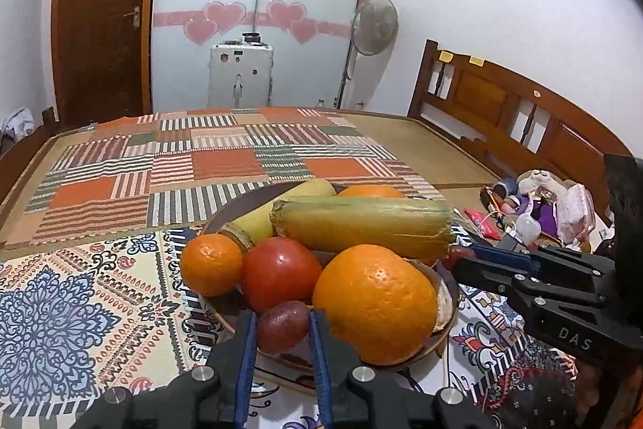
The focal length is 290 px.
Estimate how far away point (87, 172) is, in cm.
66.0
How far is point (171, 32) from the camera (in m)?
1.413
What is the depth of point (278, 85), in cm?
190.9
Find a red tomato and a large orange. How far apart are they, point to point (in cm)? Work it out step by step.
Red tomato: at (280, 271), depth ≈ 15.2 cm
Large orange: at (378, 302), depth ≈ 11.8 cm
Difference in the image plane ≈ 4.3 cm
Depth difference = 15.2 − 11.8 = 3.4 cm
Straight-line distance = √(difference in the image plane² + depth difference²) = √(4.3² + 3.4²) = 5.5 cm
